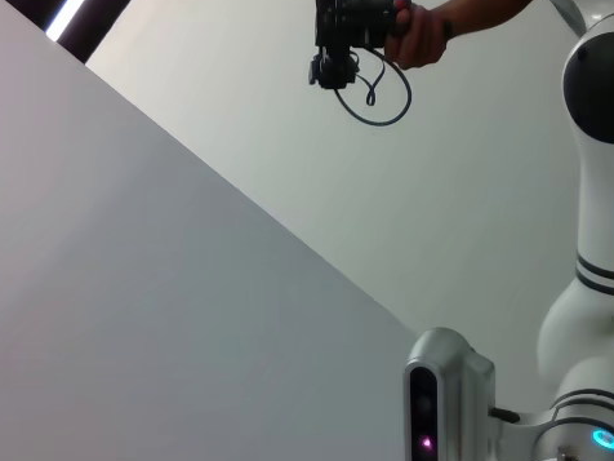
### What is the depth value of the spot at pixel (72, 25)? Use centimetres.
~308.0 centimetres

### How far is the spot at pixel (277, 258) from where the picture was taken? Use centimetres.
~84.8 centimetres

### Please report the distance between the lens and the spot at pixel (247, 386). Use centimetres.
~82.7 centimetres

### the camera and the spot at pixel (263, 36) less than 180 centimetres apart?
no

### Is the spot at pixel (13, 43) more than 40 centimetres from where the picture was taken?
yes

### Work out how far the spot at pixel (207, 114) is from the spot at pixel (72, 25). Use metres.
~0.958 metres

